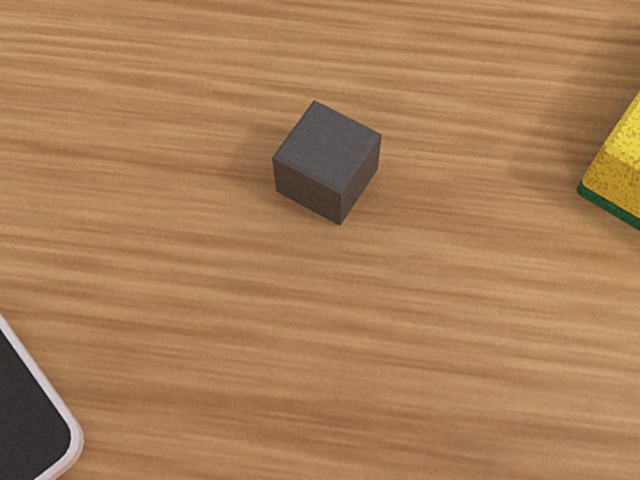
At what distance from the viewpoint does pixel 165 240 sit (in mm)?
282

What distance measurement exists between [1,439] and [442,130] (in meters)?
0.188

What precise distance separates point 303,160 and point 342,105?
0.166 ft

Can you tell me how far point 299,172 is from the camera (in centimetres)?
26.3

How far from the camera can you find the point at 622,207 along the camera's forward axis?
0.276 metres

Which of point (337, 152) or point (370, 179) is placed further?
point (370, 179)

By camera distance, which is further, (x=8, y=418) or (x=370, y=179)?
(x=370, y=179)

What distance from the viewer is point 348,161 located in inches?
10.35

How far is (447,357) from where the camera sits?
0.863 ft

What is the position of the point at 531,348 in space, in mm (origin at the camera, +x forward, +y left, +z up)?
(264, -71, -37)

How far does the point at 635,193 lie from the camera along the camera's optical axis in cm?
26.5

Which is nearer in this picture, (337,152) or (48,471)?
(48,471)

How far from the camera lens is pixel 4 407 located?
250 millimetres

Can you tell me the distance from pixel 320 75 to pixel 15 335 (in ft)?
0.489

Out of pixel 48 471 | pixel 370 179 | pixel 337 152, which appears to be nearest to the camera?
pixel 48 471

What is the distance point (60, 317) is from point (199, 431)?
64 millimetres

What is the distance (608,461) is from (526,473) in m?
0.027

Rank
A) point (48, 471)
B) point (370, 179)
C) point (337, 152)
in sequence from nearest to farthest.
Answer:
point (48, 471)
point (337, 152)
point (370, 179)

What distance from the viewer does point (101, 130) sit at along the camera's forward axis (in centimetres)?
30.1

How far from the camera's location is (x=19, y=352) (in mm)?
257

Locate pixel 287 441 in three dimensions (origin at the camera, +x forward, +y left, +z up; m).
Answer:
(0.252, 0.010, -0.065)

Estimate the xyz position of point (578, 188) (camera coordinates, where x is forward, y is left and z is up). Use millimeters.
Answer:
(285, -94, 19)

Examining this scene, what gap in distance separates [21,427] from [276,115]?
0.144 m
